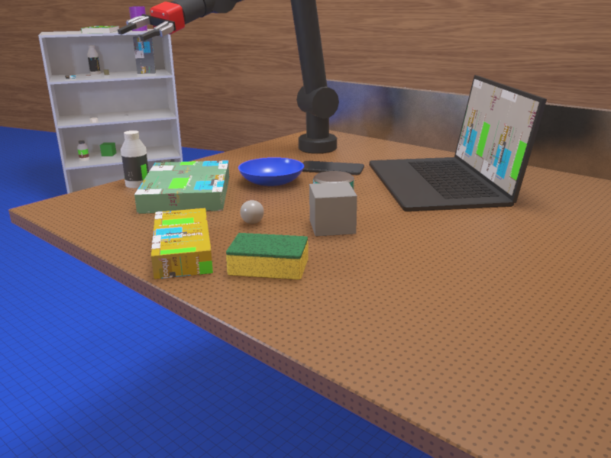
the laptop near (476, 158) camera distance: 1.25m.
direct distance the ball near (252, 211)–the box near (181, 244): 0.18m.
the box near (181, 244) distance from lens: 0.85m.
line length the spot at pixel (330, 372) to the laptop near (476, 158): 0.79m.
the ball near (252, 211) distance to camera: 1.00m.
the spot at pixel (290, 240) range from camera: 0.85m.
